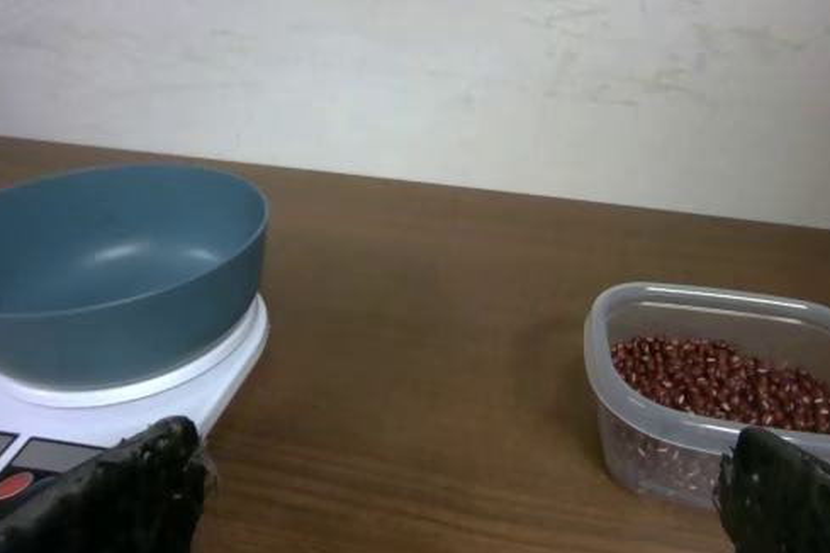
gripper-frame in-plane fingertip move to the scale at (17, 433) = 9 inches to the left / 5 inches down.
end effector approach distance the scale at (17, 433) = 5 inches.
